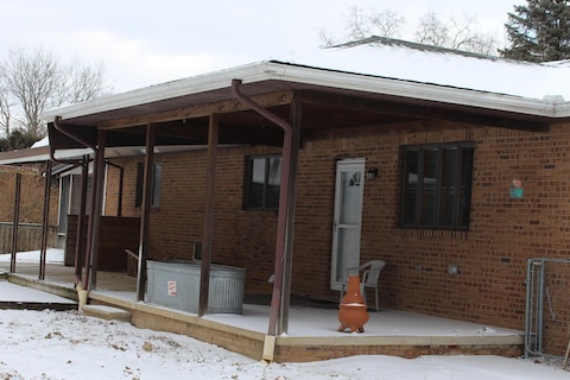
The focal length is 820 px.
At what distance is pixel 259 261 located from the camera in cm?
1340

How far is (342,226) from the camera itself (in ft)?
38.9

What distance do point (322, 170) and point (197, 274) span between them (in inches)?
130

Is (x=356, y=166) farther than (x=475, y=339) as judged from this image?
Yes

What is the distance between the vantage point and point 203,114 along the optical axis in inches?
373

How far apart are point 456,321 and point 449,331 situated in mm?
1110

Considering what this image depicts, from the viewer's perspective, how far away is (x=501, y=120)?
919 cm

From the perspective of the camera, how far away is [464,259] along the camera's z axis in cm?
1006

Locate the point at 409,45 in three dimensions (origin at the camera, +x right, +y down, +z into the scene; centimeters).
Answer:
(168, -196, 1111)

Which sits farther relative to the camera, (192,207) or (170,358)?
(192,207)

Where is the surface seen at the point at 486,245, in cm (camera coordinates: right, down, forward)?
(242, 66, 984)

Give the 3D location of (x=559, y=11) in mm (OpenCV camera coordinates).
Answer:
(10062, -6540, 30113)

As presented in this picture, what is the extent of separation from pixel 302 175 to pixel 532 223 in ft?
13.2

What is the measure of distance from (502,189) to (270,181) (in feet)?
15.3

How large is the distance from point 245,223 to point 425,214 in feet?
13.2

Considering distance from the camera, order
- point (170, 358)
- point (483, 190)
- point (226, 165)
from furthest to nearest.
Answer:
point (226, 165), point (483, 190), point (170, 358)

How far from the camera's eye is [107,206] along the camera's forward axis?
1912 centimetres

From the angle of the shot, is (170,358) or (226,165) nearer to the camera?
(170,358)

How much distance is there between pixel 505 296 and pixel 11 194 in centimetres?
2059

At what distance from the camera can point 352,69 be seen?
8321 millimetres

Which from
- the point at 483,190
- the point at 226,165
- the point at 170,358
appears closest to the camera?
the point at 170,358

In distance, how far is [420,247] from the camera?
10.6 metres

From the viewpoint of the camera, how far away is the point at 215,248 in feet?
47.3
